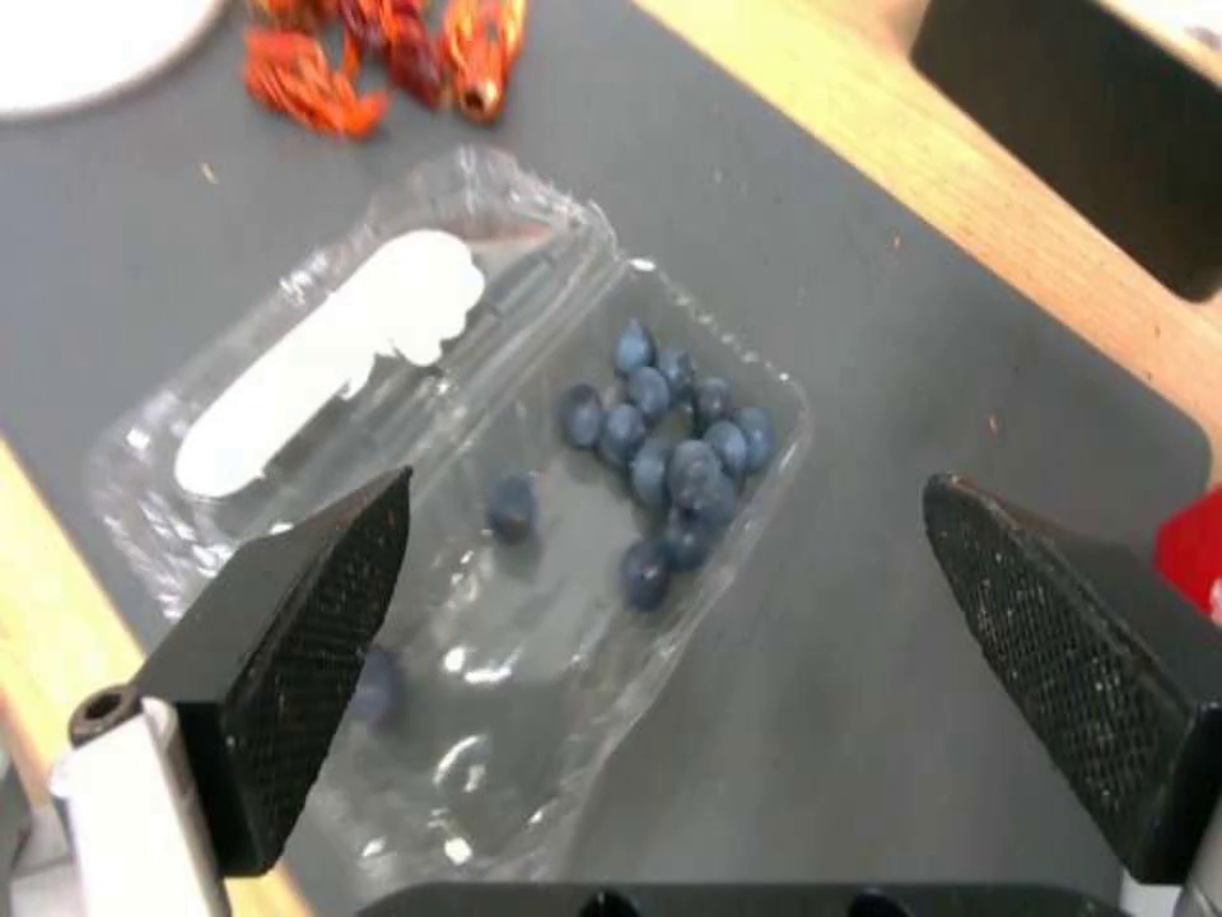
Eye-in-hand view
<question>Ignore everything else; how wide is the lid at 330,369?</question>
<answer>Around 9.7 cm.</answer>
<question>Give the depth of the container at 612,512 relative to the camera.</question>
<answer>Around 25.5 cm.</answer>
